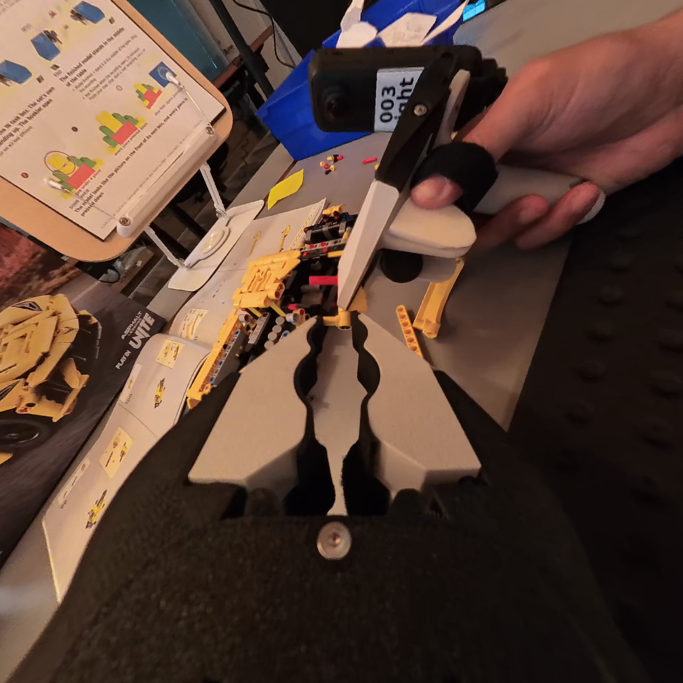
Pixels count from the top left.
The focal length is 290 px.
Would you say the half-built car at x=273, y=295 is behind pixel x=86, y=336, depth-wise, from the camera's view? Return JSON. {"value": false}
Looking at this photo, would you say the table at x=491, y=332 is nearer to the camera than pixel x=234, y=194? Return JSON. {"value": true}
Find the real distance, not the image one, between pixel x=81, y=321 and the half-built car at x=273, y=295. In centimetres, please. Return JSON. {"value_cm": 35.6}
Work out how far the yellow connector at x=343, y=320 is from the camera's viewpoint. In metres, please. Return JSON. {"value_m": 0.153}
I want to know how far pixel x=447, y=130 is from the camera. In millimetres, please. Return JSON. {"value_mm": 156}
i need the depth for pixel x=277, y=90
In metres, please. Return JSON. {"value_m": 0.545}
